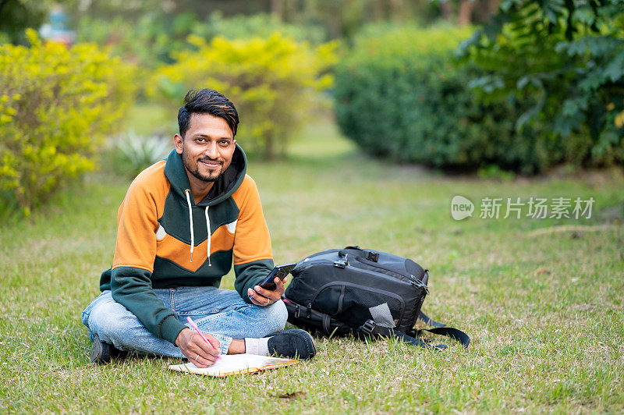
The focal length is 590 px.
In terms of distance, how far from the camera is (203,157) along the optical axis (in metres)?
2.83

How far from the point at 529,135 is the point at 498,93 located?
290cm

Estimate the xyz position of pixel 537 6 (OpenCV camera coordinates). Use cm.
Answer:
(207, -184, 542)

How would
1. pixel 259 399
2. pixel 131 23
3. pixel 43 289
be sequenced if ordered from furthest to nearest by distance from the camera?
pixel 131 23 > pixel 43 289 > pixel 259 399

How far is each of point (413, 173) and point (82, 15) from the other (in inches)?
951

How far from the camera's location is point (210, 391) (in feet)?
8.30

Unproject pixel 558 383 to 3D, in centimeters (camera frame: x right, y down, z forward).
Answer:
(106, 76, 255)

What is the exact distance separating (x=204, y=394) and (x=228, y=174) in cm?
114

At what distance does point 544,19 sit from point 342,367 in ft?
12.8

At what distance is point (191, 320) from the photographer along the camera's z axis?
2910 mm

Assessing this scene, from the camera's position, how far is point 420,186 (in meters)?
8.94

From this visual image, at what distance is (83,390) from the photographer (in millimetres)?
2551

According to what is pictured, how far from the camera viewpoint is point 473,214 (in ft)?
22.2

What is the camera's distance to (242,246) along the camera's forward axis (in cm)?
310

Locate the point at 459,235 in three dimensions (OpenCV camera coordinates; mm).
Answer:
(1458, 281, 5848)

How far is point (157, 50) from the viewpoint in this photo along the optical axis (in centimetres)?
2580

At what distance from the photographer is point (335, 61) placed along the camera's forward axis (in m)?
12.5

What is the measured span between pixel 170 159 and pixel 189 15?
26.4 meters

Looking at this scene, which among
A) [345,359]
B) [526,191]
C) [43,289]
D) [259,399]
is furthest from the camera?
[526,191]

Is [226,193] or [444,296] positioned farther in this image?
[444,296]

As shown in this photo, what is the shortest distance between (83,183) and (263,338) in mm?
5584

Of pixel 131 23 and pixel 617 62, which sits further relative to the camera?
pixel 131 23

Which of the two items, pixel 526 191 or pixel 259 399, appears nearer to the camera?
pixel 259 399
